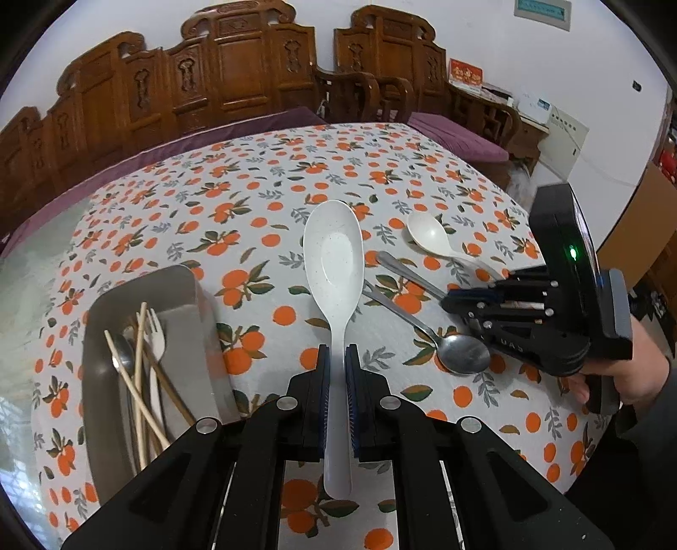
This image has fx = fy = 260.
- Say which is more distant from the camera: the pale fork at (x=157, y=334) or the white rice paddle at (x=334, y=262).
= pale fork
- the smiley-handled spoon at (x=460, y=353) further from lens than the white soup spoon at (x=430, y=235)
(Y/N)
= N
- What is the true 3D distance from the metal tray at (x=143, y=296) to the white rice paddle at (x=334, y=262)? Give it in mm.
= 178
